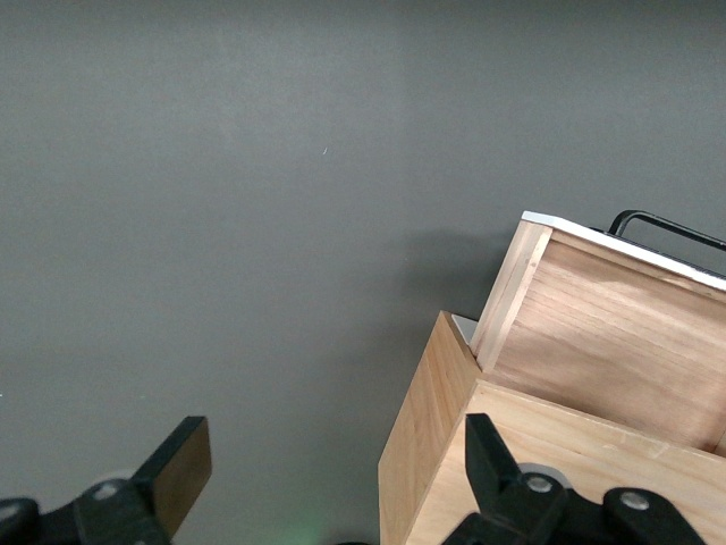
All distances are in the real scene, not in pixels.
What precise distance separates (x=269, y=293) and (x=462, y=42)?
38.8 centimetres

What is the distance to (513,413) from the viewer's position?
393mm

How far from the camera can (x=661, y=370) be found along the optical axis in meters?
0.467

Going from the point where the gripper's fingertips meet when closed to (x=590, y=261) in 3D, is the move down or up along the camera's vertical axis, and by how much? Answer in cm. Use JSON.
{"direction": "up", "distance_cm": 7.8}

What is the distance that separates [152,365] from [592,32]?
2.307ft

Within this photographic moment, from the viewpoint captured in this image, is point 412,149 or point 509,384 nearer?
point 509,384

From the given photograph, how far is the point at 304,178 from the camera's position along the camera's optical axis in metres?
0.548

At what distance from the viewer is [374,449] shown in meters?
0.647

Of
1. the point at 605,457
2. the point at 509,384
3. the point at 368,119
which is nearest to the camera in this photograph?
the point at 605,457

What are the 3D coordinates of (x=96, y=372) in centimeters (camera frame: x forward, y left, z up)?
(62.0, 38.4, -13.6)

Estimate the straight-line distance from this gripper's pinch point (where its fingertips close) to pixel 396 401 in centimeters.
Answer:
47.9

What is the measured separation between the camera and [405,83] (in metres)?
0.519

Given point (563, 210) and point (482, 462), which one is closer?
point (482, 462)

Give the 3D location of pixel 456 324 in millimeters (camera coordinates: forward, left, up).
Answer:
(546, -112, -58)

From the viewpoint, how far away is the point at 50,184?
0.552 m

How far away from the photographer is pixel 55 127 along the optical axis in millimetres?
535

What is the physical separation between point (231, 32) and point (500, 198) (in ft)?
1.237

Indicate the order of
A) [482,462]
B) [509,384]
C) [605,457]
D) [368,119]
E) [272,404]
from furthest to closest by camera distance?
[272,404], [368,119], [509,384], [605,457], [482,462]

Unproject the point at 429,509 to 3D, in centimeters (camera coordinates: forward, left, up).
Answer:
(42.3, -6.1, -22.4)

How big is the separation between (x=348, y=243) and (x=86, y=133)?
13.76 inches

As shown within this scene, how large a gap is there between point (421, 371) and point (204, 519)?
426mm

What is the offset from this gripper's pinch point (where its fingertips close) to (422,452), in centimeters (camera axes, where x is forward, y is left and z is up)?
(30.6, -7.0, -12.5)

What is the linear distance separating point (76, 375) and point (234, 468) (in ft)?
0.863

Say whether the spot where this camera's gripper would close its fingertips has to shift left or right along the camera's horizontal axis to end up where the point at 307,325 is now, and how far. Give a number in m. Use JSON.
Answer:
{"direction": "left", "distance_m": 0.069}

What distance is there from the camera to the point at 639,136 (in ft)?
1.745

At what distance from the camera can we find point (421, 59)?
512mm
